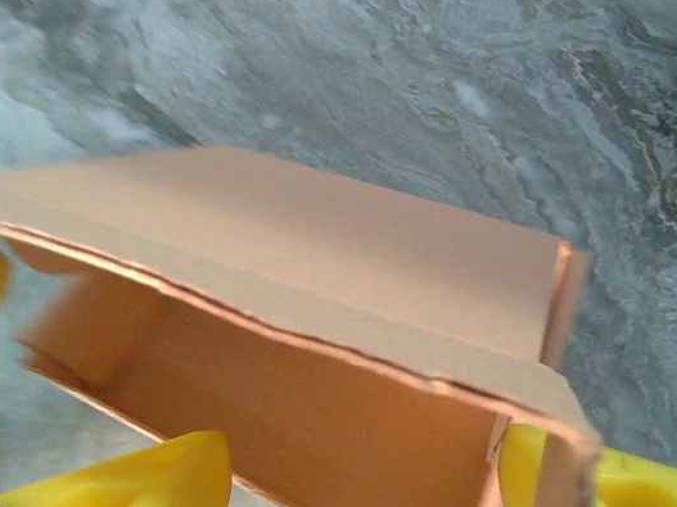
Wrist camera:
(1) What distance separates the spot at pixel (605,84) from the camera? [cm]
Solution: Roughly 28.8 cm.
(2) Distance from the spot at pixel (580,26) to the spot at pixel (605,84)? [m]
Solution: Roughly 0.059 m.
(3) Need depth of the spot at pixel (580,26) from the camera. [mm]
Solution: Roughly 322 mm.
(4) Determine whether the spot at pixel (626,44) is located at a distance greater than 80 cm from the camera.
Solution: Nope.
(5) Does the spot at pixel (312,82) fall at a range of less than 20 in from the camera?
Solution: Yep.
